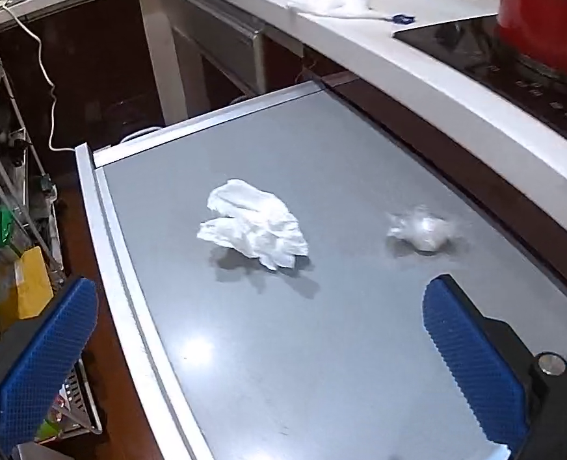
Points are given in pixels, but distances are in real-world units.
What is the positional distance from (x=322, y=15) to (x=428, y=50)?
0.175 m

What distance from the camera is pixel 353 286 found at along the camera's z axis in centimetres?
36.4

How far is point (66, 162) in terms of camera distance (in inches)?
54.15

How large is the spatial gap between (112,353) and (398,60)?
1.047 m

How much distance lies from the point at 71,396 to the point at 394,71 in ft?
3.009

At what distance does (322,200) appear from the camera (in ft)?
1.441

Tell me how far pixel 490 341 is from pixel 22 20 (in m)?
1.387

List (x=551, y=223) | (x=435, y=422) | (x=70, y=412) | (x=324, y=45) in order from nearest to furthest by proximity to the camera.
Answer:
(x=435, y=422)
(x=551, y=223)
(x=324, y=45)
(x=70, y=412)

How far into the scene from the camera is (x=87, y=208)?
0.415 meters

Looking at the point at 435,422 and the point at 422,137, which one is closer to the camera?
the point at 435,422

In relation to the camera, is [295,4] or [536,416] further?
[295,4]

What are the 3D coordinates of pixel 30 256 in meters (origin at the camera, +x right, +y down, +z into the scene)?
(-0.597, 0.082, 0.818)

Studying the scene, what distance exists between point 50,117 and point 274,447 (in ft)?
4.532

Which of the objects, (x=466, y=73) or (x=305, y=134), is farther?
(x=305, y=134)

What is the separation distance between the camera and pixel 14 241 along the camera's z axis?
800 millimetres

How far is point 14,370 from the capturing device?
0.217 ft

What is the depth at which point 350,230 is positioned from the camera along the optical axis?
40.9cm

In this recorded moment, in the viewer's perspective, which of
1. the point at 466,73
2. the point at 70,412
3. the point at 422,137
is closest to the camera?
the point at 466,73

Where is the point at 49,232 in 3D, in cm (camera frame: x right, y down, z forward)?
(-77.3, 3.0, 117.2)

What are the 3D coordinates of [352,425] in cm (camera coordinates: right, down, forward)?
(5.3, 15.1, 27.8)

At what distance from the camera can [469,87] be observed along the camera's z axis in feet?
1.208

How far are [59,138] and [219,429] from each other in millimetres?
1385

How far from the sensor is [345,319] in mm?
341
